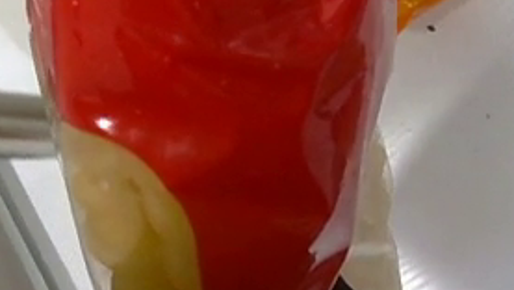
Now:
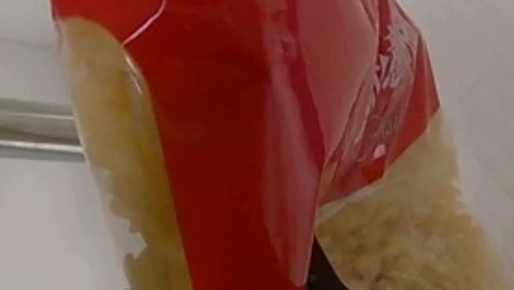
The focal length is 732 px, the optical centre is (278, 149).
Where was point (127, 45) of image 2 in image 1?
moved
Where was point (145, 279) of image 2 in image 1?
moved
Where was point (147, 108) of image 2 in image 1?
moved
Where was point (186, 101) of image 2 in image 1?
moved
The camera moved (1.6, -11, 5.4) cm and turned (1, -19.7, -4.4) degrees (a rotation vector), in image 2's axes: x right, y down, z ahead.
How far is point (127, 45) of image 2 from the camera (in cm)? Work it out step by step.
Match in image 1: it moved, so can't triangulate
Estimated depth: about 7.4 cm
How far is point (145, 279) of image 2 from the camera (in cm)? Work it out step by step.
Match in image 1: it moved, so can't triangulate
Estimated depth: about 7.8 cm
